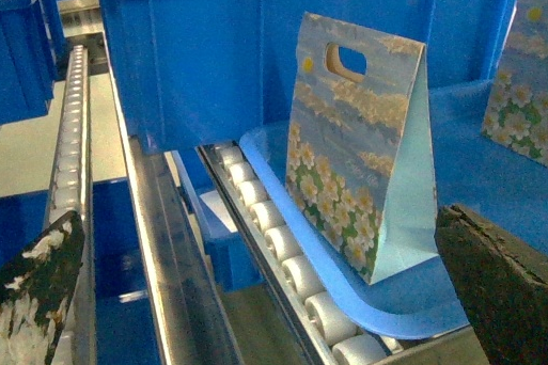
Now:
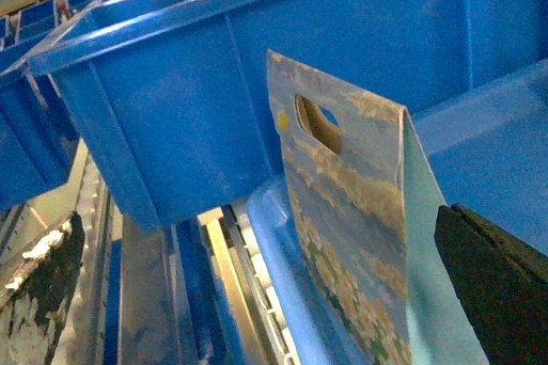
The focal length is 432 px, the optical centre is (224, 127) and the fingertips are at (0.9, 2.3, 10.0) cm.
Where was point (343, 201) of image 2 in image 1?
[352, 118]
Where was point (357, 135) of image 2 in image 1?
[381, 65]
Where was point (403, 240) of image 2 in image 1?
[400, 134]
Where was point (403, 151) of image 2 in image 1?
[416, 72]
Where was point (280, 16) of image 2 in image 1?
out of view
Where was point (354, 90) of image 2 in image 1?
[386, 35]
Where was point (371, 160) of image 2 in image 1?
[389, 81]
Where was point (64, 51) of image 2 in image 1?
out of view
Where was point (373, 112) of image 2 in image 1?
[400, 48]
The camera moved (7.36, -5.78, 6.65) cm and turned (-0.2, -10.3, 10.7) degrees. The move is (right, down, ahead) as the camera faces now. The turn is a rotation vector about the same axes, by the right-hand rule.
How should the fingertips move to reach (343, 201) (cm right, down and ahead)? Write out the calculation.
Same point in image 1: (352, 118)
Lens distortion: small
With the camera's turn undone = (352, 118) rotated by (0.2, 10.3, -10.7) degrees = (437, 83)
Disparity in y = 83 - 201 = -118 px
Pixels from centre = 83 - 127 = -44 px
Depth = (focal length * move down - pixels from centre * move ahead) / disparity = (432 * (-5.78) - (-44) * 6.65) / (-118) = (-2496.96 - (-292.6)) / (-118) = -2204.36 / (-118) = 18.7 cm
Right of the camera = (x - centre x) * depth / focal length = (343 - 224) * 18.7 / 432 = 5.2 cm
Down from the camera = (y - centre y) * depth / focal length = (201 - 127) * 18.7 / 432 = 3.2 cm
From the fingertips = (right, down, depth) - fingertips = (5.2, 3.2, 18.7) - (0.9, 2.3, 10.0) = (4.3, 0.9, 8.7) cm
Between the fingers? no
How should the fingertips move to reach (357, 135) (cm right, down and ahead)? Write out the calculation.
Same point in image 1: (381, 65)
Lens distortion: small
With the camera's turn undone = (381, 65) rotated by (0.2, 10.3, -10.7) degrees = (460, 20)
Disparity in y = 20 - 135 = -115 px
Pixels from centre = 20 - 127 = -107 px
Depth = (focal length * move down - pixels from centre * move ahead) / disparity = (432 * (-5.78) - (-107) * 6.65) / (-115) = (-2496.96 - (-711.55)) / (-115) = -1785.41 / (-115) = 15.5 cm
Right of the camera = (x - centre x) * depth / focal length = (357 - 224) * 15.5 / 432 = 4.8 cm
Down from the camera = (y - centre y) * depth / focal length = (135 - 127) * 15.5 / 432 = 0.3 cm
From the fingertips = (right, down, depth) - fingertips = (4.8, 0.3, 15.5) - (0.9, 2.3, 10.0) = (3.9, -2.0, 5.5) cm
Between the fingers? no
